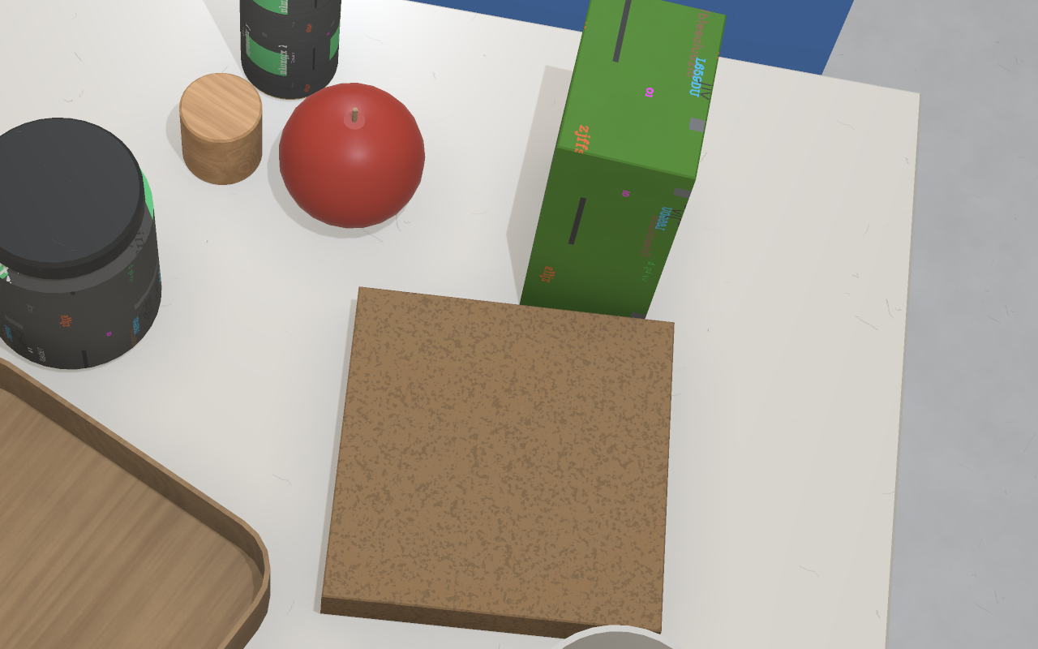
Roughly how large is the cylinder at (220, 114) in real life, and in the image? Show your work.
Real size ≈ 5.9 cm
Edge pixels: (220, 73), (220, 184)
Apparent size = 184 − 73 = 111 px
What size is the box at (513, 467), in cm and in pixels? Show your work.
Real size ≈ 16.2 cm
Edge pixels: (339, 449), (666, 484)
Apparent size = √((666 − 339)² + (484 − 449)²) = 329 px
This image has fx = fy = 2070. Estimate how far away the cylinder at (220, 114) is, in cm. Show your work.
Distance = focal length × real size / apparent size = 2070 × 5.9 / 111 = 110.0 cm
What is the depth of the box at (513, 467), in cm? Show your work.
Distance = focal length × real size / apparent size = 2070 × 16.2 / 329 = 101.9 cm
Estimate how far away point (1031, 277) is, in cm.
203.8
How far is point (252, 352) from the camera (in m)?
1.061
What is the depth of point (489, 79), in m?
1.151
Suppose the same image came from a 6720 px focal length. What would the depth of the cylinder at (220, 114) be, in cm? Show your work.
Distance = focal length × real size / apparent size = 6720 × 5.9 / 111 = 357.2 cm
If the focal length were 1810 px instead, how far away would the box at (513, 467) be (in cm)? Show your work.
Distance = focal length × real size / apparent size = 1810 × 16.2 / 329 = 89.1 cm
